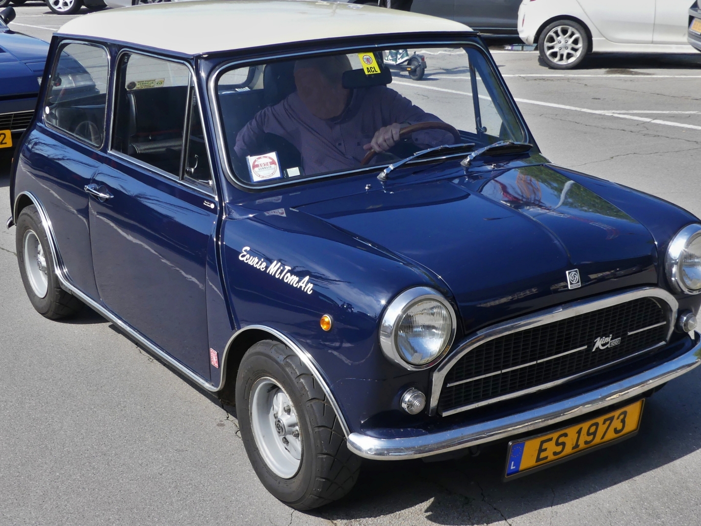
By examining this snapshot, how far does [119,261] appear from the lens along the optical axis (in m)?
3.87

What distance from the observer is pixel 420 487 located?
3190 millimetres

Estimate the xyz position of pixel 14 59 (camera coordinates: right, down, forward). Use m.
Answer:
(-3.13, -1.89, 7.74)

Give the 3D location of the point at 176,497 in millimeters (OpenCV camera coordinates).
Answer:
(-675, 909, 3216)

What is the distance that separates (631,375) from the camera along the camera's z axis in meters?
3.03

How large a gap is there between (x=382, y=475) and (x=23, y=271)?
116 inches

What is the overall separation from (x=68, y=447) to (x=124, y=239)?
940 millimetres

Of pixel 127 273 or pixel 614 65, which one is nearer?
pixel 127 273

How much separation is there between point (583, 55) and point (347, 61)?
32.4ft

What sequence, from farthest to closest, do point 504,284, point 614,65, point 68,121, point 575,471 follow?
point 614,65 > point 68,121 > point 575,471 > point 504,284

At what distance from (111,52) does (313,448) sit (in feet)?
7.38

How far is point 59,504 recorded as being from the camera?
319cm

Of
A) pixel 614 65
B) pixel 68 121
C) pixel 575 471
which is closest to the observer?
pixel 575 471

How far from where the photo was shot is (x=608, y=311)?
9.74 ft

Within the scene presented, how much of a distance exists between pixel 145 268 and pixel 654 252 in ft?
6.98

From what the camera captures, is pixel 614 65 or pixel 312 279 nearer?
pixel 312 279

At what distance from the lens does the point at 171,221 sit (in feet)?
11.3

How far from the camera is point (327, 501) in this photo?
2.93m

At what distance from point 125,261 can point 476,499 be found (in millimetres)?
1889

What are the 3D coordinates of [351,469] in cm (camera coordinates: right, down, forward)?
(0, 71, 286)

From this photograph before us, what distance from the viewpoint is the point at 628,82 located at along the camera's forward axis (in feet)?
38.0

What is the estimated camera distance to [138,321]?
3.85 m

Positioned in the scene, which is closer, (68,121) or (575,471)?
(575,471)
